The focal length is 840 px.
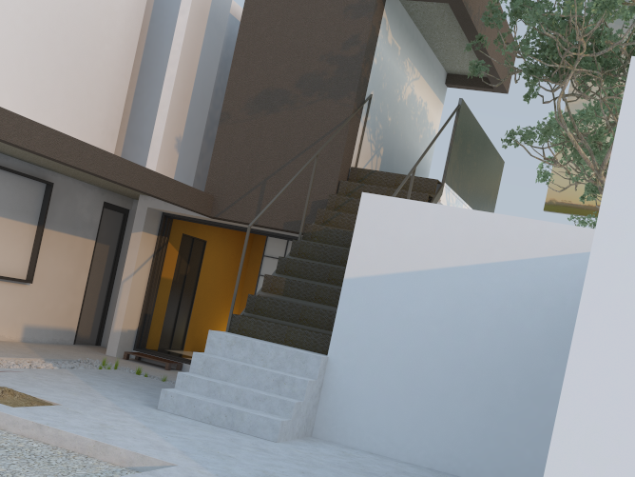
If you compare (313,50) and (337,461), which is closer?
(337,461)

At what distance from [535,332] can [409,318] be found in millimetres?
1096

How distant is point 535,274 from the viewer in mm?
6930

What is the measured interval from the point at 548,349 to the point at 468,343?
669 millimetres

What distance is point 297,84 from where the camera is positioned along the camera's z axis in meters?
10.5

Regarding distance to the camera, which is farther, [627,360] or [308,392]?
[308,392]

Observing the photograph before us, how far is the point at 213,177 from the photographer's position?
10.7 meters

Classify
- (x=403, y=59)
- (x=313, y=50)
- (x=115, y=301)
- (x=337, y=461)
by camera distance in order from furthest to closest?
1. (x=115, y=301)
2. (x=403, y=59)
3. (x=313, y=50)
4. (x=337, y=461)

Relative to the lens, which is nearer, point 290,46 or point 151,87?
point 290,46

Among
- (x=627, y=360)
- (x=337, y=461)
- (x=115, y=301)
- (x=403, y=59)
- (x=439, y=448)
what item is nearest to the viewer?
(x=627, y=360)

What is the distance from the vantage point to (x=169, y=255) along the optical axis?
12.0 meters

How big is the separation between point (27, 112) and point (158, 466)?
20.7 ft

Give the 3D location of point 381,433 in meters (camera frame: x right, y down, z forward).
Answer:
(0.56, 1.70, 7.20)

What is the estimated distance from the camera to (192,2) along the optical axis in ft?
38.1

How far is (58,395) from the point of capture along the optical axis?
689 centimetres

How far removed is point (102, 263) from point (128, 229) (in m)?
0.65

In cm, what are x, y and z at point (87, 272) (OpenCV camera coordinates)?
(-316, 48, 1173)

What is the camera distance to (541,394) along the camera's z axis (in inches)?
266

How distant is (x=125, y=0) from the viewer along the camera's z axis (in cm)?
1163

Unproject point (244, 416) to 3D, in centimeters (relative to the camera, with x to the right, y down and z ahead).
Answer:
(-60, 147, 688)

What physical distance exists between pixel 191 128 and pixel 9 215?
2.93 metres

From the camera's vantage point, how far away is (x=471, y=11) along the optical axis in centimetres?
1051

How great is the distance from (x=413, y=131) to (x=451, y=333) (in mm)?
5796
